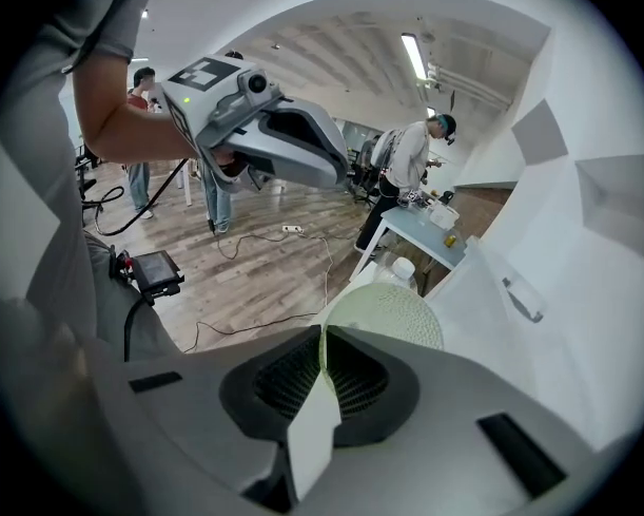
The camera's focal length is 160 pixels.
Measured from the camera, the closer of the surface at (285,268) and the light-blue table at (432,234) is the light-blue table at (432,234).
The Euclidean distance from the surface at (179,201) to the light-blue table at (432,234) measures 2.98 m.
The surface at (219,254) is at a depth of 1.31 m.
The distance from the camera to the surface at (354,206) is 3.03 m.
